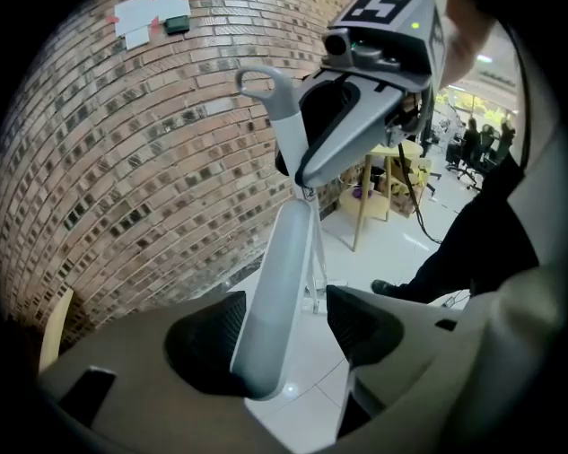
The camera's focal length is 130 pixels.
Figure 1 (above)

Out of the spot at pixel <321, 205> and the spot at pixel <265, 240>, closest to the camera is the spot at pixel <265, 240>.
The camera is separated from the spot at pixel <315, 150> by 79 mm.
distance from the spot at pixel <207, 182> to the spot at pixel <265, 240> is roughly 525 mm
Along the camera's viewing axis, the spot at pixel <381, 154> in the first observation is 451 mm out.
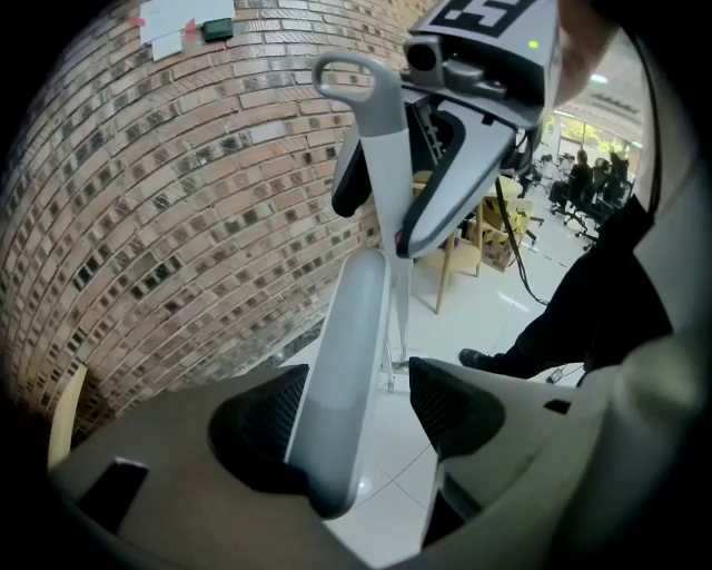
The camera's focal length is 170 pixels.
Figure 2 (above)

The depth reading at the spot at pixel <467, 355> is 693 mm.
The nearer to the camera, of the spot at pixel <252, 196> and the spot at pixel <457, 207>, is the spot at pixel <457, 207>.
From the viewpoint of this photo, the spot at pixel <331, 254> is 792 mm away.
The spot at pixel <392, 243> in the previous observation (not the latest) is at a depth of 896 mm.
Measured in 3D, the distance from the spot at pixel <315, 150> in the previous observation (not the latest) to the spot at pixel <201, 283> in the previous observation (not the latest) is 957 mm.
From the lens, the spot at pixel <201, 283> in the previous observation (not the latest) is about 749 mm away.
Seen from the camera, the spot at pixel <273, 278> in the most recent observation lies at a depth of 649 mm.
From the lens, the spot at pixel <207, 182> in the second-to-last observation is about 534 mm away.
